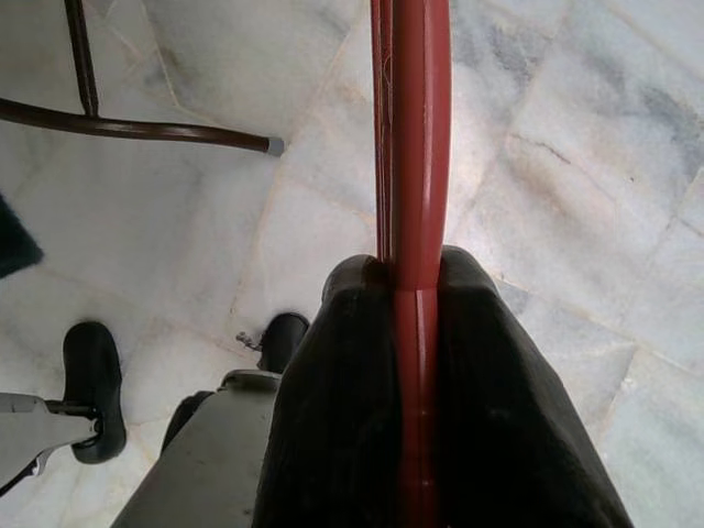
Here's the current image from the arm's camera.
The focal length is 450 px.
For this image, determine the depth of the spot at pixel 299,282.
About 61.4 cm
Tell me the distance between the camera and the spot at pixel 614,284.
About 62.5 cm
Calculate the distance from the spot at pixel 679,443 to the spot at pixel 257,130.
About 74.2 cm
Along the viewing direction, how far away is the spot at pixel 679,443?
About 63.0 cm
Checking: how far is the spot at pixel 520,208 from my camera right now?
About 62.0 cm
checking depth order, the spot at pixel 79,79 or the spot at pixel 673,152 nearer the camera?
The spot at pixel 79,79
